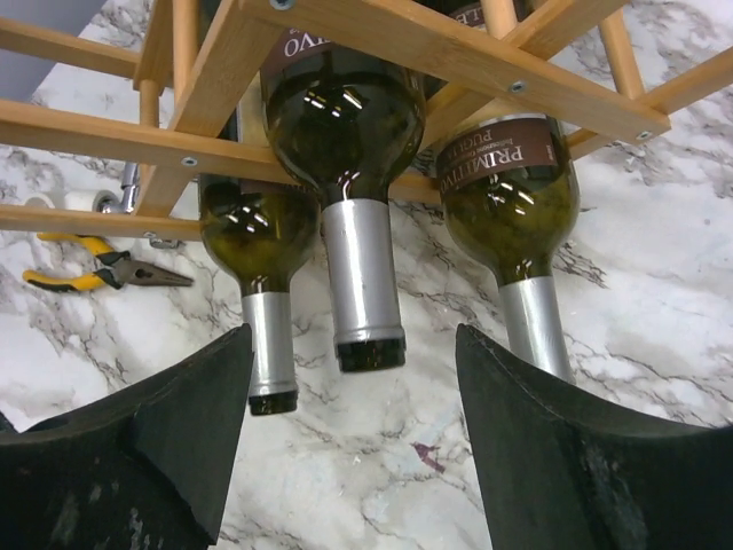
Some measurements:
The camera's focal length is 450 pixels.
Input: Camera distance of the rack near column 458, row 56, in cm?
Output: About 16.4 cm.
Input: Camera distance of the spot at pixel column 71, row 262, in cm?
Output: About 40.6 cm.
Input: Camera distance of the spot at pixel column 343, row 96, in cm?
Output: About 17.6 cm.
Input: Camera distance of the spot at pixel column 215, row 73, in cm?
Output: About 17.1 cm.
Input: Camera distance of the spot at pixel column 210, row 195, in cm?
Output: About 26.3 cm.
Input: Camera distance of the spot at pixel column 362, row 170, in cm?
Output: About 17.9 cm.
